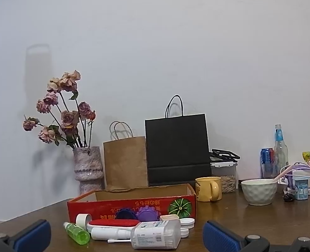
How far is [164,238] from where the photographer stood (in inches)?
14.64

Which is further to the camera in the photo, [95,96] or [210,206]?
[95,96]

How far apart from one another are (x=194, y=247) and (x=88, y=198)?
0.421 m

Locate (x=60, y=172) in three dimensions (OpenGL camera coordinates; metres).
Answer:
(-0.482, -0.233, -1.117)

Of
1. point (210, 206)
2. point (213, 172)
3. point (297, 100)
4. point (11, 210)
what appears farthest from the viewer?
point (11, 210)

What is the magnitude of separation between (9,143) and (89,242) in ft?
3.460

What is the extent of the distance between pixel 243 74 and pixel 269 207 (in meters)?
0.653

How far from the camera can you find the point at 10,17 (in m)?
1.319

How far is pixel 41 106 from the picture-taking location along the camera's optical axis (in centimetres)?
96.7

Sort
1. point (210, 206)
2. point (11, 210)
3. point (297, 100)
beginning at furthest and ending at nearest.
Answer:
point (11, 210)
point (297, 100)
point (210, 206)

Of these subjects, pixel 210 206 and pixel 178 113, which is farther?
pixel 178 113

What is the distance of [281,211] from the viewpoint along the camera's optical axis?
530 millimetres

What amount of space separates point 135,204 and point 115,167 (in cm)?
49.6

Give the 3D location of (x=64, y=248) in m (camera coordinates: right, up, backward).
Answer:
(-0.180, -0.243, -0.395)

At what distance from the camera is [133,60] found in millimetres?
1122

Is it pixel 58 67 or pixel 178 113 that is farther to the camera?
pixel 58 67

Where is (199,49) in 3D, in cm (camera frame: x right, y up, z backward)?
(22.0, 37.1, -107.6)

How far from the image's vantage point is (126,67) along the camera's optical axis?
112.3 centimetres

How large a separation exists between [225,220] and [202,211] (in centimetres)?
11.8

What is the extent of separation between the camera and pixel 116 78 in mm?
1124

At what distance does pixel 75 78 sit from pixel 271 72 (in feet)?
2.885

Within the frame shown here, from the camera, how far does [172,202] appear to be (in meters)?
0.534

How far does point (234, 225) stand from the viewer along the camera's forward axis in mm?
474
